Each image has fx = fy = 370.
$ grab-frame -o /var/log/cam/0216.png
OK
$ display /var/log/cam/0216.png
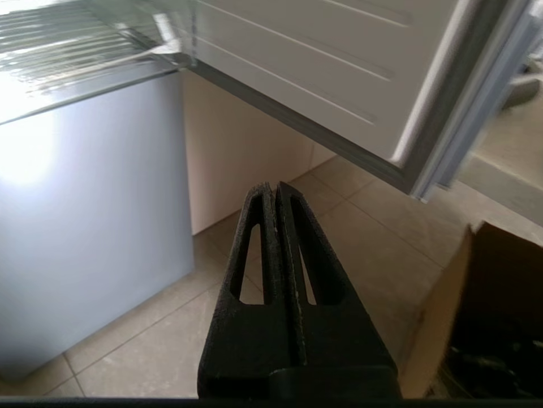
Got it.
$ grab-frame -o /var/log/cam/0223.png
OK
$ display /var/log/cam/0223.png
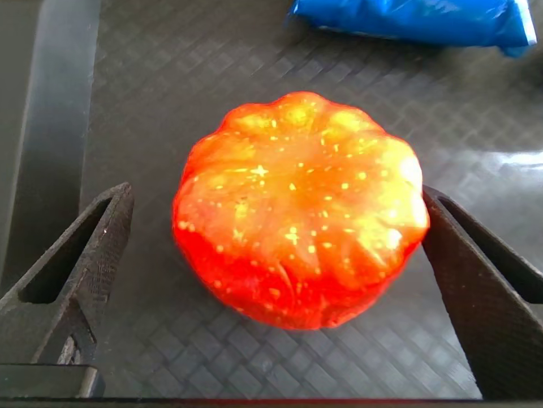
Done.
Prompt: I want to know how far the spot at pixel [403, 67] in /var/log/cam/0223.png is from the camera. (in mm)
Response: Maybe 191 millimeters.

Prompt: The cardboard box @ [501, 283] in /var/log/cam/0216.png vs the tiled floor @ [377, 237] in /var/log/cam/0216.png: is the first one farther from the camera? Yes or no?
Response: No

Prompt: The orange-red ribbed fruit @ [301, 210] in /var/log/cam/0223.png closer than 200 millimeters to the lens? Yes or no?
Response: Yes

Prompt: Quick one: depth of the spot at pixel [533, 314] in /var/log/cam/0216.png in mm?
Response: Roughly 1092 millimeters.

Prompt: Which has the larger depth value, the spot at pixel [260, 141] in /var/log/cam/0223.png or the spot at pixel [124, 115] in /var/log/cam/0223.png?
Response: The spot at pixel [124, 115] in /var/log/cam/0223.png.

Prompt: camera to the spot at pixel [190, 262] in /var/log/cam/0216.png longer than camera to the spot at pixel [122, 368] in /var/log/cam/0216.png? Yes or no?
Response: Yes

